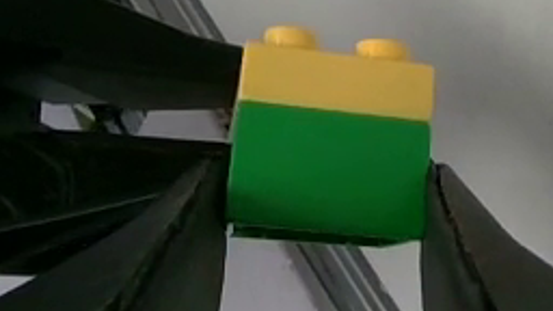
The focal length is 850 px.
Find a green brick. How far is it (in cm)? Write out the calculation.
Pixel: (329, 173)
Edge pixels: (229, 166), (423, 182)
Apparent size = √((423 − 229)² + (182 − 166)²) = 195 px
True size ≈ 3.1 cm
Depth = focal length × true size ÷ apparent size = 850 × 3.1 ÷ 195 = 13.5 cm
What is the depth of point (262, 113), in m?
0.134
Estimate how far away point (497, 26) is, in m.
0.305
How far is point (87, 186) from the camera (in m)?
0.161
